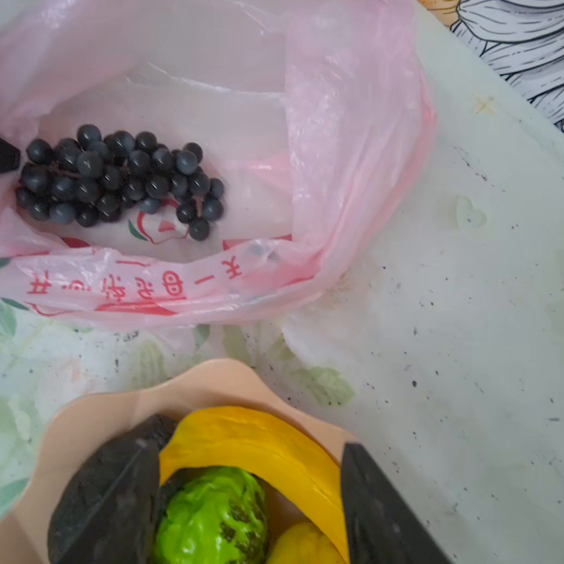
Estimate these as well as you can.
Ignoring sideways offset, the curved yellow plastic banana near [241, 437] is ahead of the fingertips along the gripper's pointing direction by 8 cm.
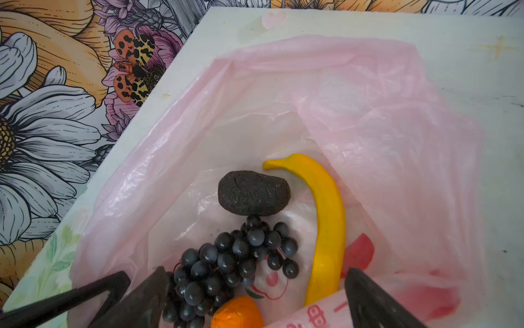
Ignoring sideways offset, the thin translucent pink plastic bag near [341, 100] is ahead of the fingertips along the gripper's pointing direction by 10 cm.
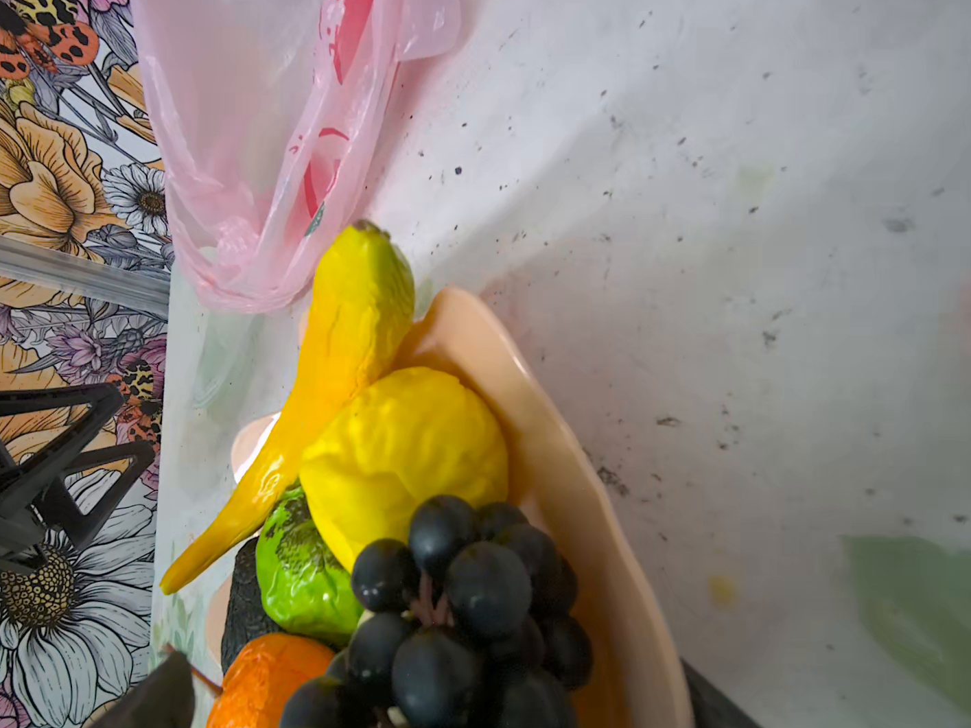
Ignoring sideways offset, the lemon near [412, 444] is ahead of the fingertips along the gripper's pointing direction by 5 cm.
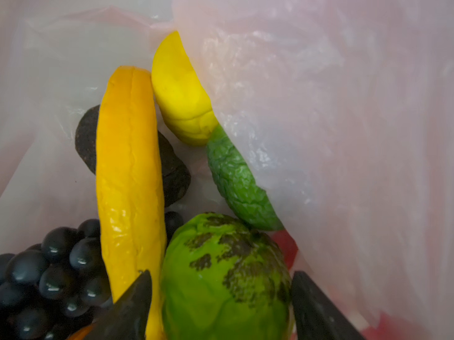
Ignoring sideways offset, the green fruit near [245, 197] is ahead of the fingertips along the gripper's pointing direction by 3 cm.
